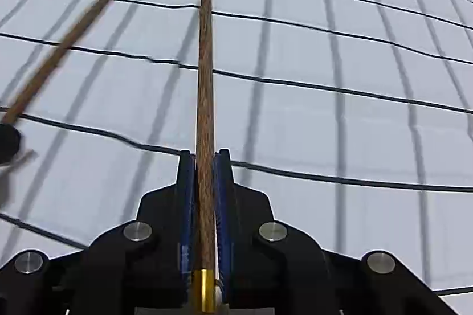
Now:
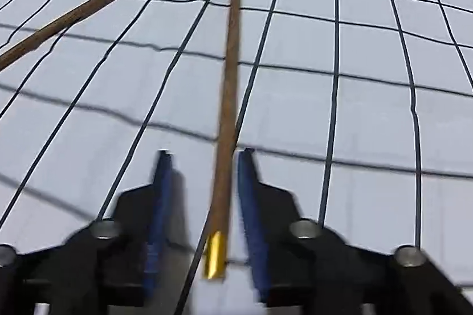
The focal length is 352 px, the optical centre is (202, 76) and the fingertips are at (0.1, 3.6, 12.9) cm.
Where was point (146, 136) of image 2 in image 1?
[148, 160]
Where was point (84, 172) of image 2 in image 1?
[89, 205]
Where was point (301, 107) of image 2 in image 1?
[299, 124]
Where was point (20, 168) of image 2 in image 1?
[13, 202]
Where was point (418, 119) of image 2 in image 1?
[414, 134]
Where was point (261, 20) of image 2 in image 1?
[255, 29]
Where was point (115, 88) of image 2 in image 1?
[114, 107]
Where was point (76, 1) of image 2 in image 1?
[55, 4]
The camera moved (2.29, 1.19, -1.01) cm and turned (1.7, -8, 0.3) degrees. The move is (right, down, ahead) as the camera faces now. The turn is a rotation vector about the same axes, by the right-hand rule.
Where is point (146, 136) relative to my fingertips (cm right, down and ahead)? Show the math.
In image 1: (148, 160)
Lens distortion: small
Without the rotation = (148, 160) rotated by (-1.7, 8, -0.3) degrees = (198, 170)
Shift in x = 198 − 146 = 52 px
Pixels from centre = 198 − 202 = -4 px
Depth = (focal length × move right − pixels from centre × move ahead) ÷ shift = (352 × 2.29 − (-4) × (-1.01)) ÷ 52 = (806.08 − 4.04) ÷ 52 = 802.04 ÷ 52 = 15.4 cm
Right of the camera = (x − centre x) × depth ÷ focal length = (146 − 202) × 15.4 ÷ 352 = -2.4 cm
Down from the camera = (y − centre y) × depth ÷ focal length = (136 − 76) × 15.4 ÷ 352 = 2.6 cm
Offset = (right, down, depth) − fingertips = (-2.4, 2.6, 15.4) − (0.1, 3.6, 12.9) = (-2.5, -1.0, 2.5) cm
Would closing now pinch that exact spot? no
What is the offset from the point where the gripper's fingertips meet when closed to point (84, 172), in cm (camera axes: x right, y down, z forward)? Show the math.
In image 1: (89, 205)
Lens distortion: large, but it has little effect on this depth
Without the rotation = (89, 205) rotated by (-1.7, 8, -0.3) degrees = (141, 213)
Shift in x = 141 − 84 = 57 px
Pixels from centre = 141 − 202 = -61 px
Depth = (focal length × move right − pixels from centre × move ahead) ÷ shift = (352 × 2.29 − (-61) × (-1.01)) ÷ 57 = (806.08 − 61.61) ÷ 57 = 744.47 ÷ 57 = 13.1 cm
Right of the camera ≈ -4.7 cm
Down from the camera ≈ 3.9 cm
Offset = (right, down, depth) − fingertips = (-4.7, 3.9, 13.1) − (0.1, 3.6, 12.9) = (-4.8, 0.3, 0.2) cm
Would closing now pinch that exact spot? maybe
